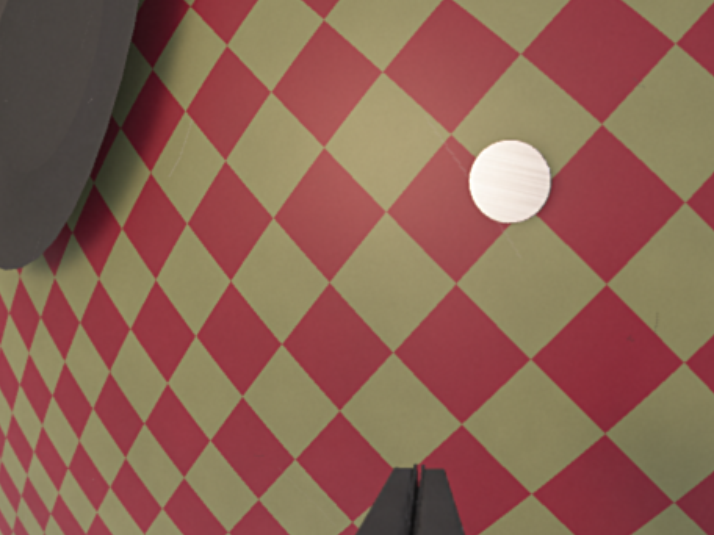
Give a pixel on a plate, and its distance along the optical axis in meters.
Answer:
(39, 63), 0.262 meters

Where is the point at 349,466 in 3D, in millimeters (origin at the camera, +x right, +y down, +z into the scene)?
(-4, 68, 188)

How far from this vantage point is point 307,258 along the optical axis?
0.614ft

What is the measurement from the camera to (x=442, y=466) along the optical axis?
17.1 centimetres

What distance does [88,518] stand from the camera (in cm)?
28.8

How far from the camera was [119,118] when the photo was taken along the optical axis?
0.23m

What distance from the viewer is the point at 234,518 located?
222 millimetres

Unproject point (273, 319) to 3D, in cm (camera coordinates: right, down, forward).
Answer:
(-2.9, 1.8, 19.7)

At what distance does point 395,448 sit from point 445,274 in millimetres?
60

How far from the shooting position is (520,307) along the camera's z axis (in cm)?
15.3

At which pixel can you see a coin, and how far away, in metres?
[511,182], 0.149 metres

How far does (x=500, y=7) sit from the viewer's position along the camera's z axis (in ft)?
0.48

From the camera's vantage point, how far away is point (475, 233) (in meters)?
0.16

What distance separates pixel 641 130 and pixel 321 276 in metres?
0.11
